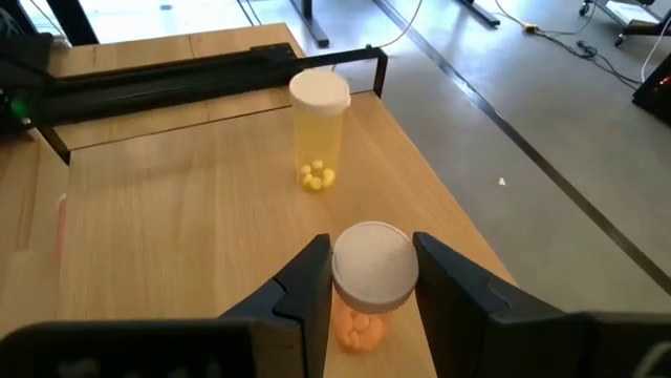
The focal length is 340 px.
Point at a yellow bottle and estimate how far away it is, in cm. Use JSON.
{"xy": [318, 130], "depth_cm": 15.7}
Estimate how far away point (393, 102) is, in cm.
190.1
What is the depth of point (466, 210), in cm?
147.1
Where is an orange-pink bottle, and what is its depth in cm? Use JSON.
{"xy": [371, 282], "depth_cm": 9.2}
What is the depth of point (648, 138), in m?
1.89
